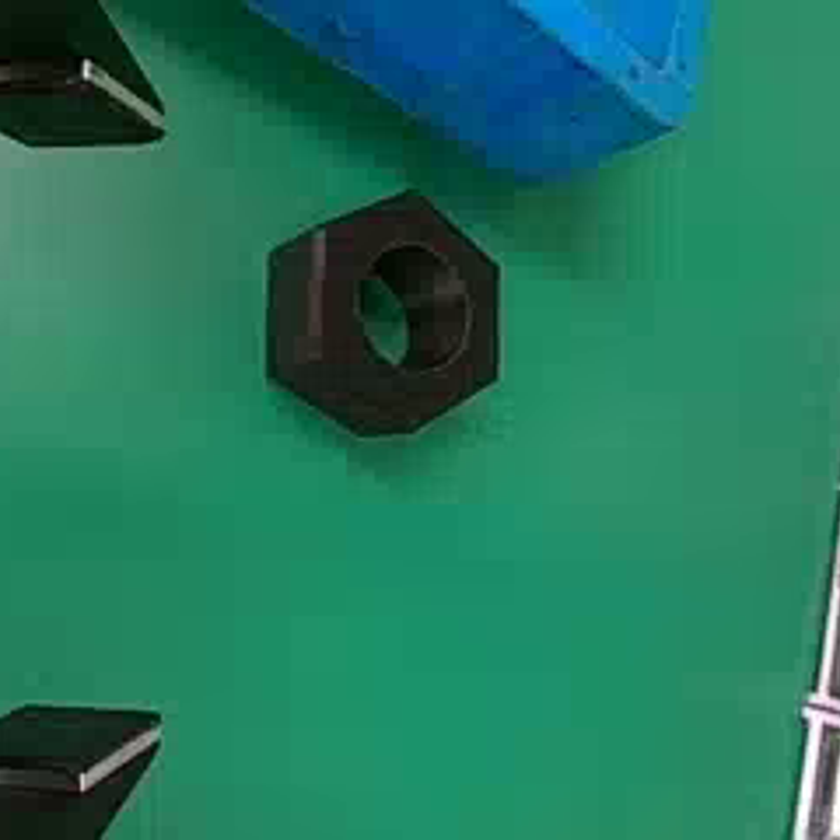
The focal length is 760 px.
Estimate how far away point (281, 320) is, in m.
0.29
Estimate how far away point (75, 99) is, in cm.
12.8
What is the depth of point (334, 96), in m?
0.33
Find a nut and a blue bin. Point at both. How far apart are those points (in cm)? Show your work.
Nut: at (397, 243), depth ~ 29.3 cm
Blue bin: at (551, 82), depth ~ 30.9 cm
Difference across the image ~ 9.2 cm
Depth difference = 30.9 - 29.3 = 1.6 cm
Distance = sqrt(difference across the image**2 + depth difference**2) = sqrt(9.2**2 + 1.6**2) = 9.3 cm
